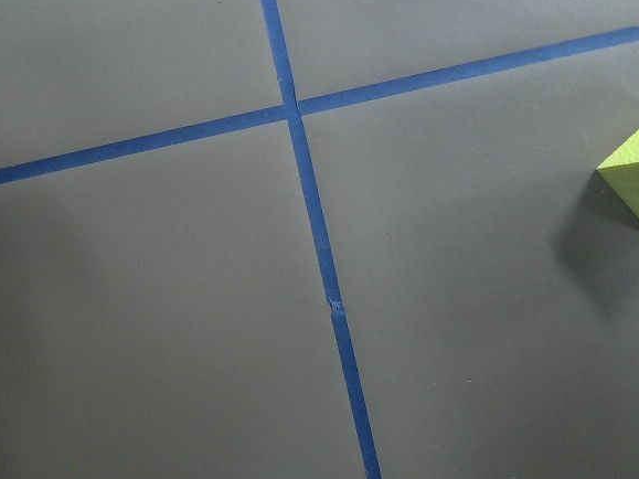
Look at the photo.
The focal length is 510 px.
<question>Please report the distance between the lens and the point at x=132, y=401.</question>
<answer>~34.5 cm</answer>
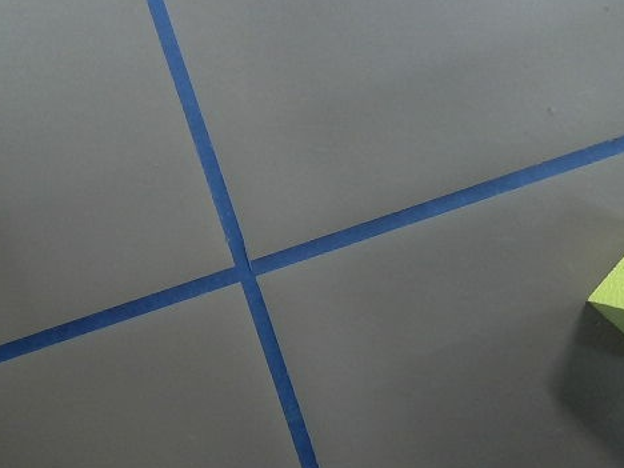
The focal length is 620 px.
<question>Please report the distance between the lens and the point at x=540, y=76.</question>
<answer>~37.3 cm</answer>
